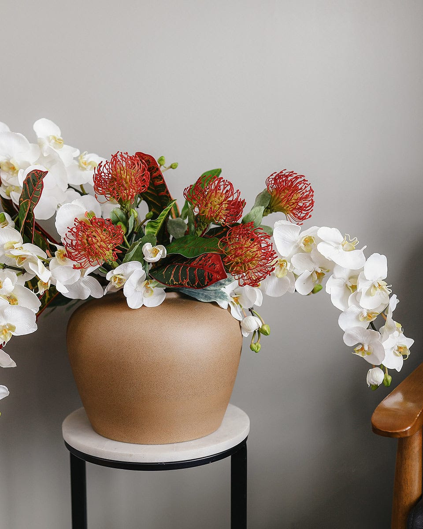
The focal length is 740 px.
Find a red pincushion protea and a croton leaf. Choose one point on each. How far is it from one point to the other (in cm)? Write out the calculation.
Red pincushion protea: pixel (248, 254), depth: about 117.0 cm
Croton leaf: pixel (190, 271), depth: about 120.4 cm
Difference across the image: about 9.6 cm
Depth difference = 120.4 - 117.0 = 3.4 cm
Straight-line distance = sqrt(difference across the image^2 + depth difference^2) = sqrt(9.6^2 + 3.4^2) = 10.2 cm
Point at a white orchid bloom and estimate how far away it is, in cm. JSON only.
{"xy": [373, 283], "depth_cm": 123.1}
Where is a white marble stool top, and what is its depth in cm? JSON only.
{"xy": [155, 452], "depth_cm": 123.0}
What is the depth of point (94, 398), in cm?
126.7
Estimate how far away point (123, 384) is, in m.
1.225
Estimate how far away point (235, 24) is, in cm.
163.6
